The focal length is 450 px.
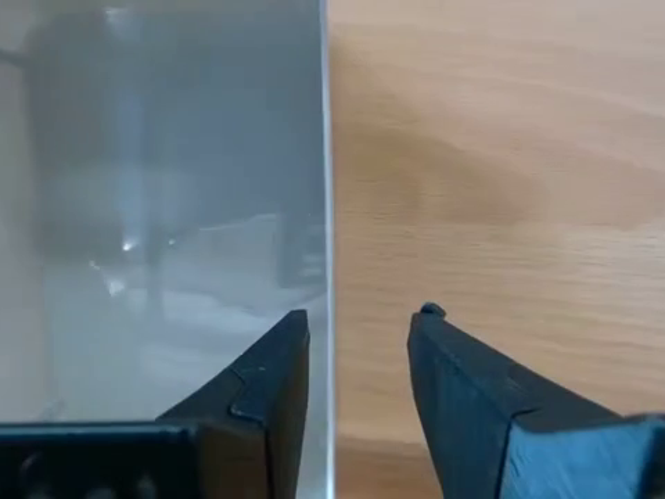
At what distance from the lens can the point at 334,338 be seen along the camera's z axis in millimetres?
187

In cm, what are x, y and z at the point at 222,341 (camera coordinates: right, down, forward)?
(-4.7, 4.0, 19.1)

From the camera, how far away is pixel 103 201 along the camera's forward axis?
7.46 inches

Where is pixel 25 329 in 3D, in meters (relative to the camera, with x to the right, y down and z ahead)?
(-0.141, 0.037, 0.200)

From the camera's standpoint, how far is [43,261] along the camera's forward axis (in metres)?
0.20

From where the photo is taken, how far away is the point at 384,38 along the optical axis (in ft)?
0.56

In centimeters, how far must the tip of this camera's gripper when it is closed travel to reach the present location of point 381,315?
7.7

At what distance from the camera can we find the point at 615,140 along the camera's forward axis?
0.546ft

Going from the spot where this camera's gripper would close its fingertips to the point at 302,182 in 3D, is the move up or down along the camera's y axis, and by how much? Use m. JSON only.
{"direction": "up", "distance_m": 0.046}

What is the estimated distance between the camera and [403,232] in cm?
17.9

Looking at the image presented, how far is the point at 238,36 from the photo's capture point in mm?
173

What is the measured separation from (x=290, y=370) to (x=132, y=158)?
5.81 inches

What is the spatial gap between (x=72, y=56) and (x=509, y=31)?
17.3 cm

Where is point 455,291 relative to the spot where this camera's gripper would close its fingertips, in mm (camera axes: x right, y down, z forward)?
(42, -2, 71)

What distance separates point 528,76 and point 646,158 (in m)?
0.05

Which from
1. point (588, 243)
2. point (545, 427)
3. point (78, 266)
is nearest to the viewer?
point (545, 427)

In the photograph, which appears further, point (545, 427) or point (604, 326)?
point (604, 326)

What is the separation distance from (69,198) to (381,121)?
5.39 inches

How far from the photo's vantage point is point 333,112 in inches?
6.92

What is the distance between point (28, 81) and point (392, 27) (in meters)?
0.15

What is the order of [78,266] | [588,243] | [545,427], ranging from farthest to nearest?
[78,266], [588,243], [545,427]

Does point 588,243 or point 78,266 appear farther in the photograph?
point 78,266

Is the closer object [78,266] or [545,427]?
[545,427]

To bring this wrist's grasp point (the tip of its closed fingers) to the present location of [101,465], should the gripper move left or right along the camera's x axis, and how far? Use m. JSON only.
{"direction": "left", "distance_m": 0.025}

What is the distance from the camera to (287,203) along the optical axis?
0.18m

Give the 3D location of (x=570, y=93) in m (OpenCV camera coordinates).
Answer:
(0.086, -0.057, 0.166)

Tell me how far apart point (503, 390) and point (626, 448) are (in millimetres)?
26
